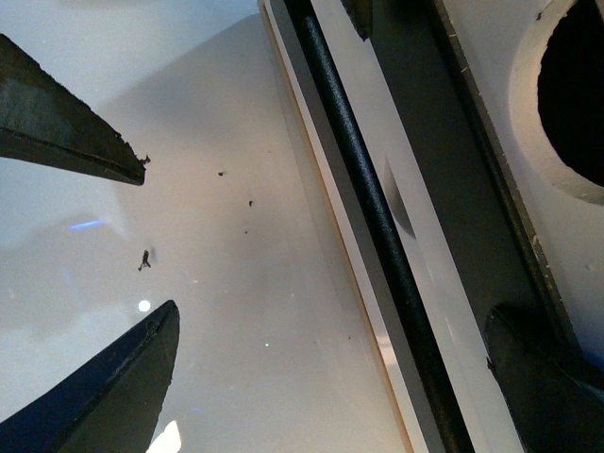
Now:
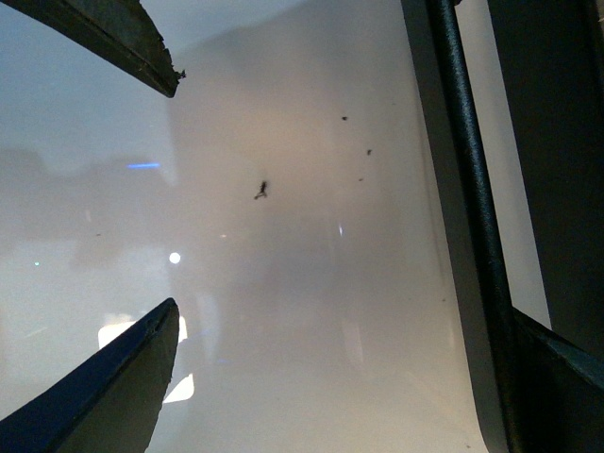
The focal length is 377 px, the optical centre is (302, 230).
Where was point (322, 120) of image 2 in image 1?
[198, 179]
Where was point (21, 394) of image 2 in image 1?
out of view
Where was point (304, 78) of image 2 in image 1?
[174, 141]
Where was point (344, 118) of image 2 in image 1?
[221, 174]
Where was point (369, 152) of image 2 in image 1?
[251, 203]
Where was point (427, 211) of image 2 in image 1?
[320, 251]
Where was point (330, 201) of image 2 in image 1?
[219, 259]
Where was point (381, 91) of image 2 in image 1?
[254, 141]
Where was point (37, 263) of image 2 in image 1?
out of view
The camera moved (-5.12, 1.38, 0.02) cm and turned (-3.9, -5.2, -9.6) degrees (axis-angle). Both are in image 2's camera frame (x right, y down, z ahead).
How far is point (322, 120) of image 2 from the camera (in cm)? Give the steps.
Match in image 1: (198, 179)
Lens distortion: small
Corrected for the turn = (198, 179) rotated by (3.9, 5.2, 9.6) degrees = (245, 140)
Disparity in x = 245 - 322 = -77 px
Pixels from centre = 245 - 302 = -57 px
Depth = (focal length * move right - pixels from centre * move ahead) / disparity = (377 * (-5.12) - (-57) * 0.02) / (-77) = (-1930.24 - (-1.14)) / (-77) = -1929.1 / (-77) = 25.1 cm
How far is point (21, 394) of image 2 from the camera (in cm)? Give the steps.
Match in image 1: out of view, so can't triangulate
Estimated depth: about 22.5 cm
